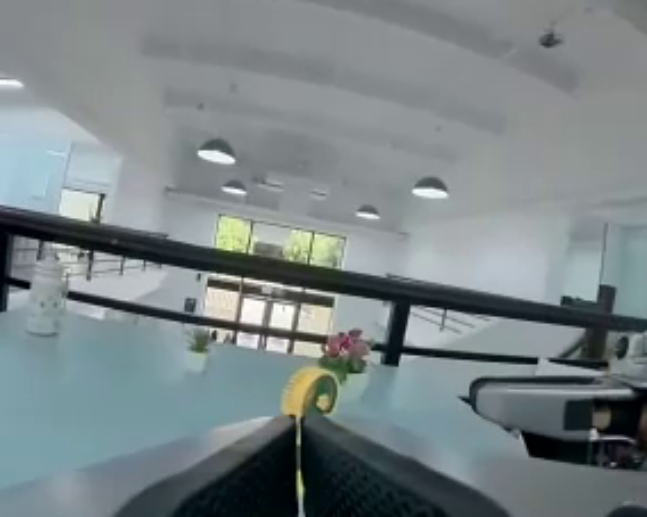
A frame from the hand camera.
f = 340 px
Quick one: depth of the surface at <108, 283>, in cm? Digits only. 478.7
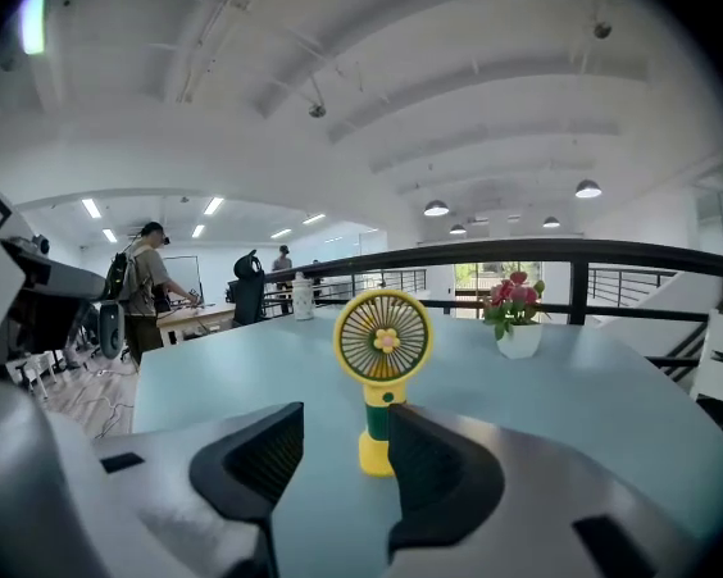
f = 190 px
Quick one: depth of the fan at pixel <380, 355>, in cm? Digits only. 13.4
